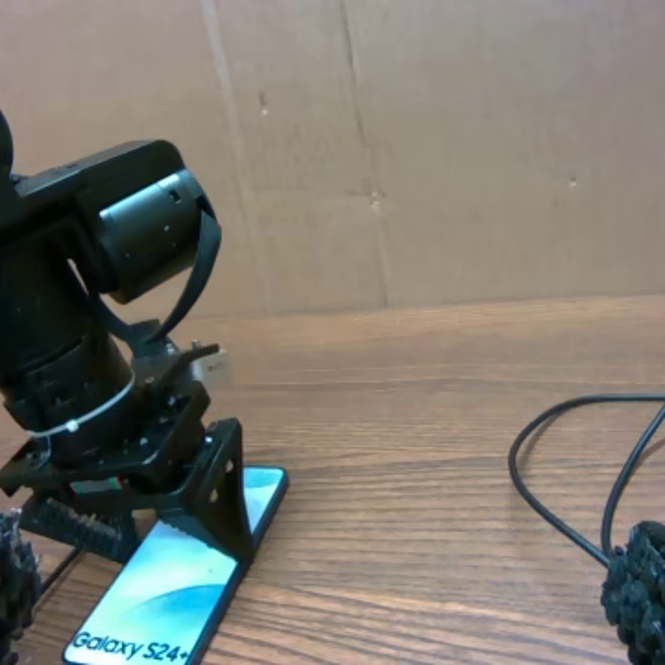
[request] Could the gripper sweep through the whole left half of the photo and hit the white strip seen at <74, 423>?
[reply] yes
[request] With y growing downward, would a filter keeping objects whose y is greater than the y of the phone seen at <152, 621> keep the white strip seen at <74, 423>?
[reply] no
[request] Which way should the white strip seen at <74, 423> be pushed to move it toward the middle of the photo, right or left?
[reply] right
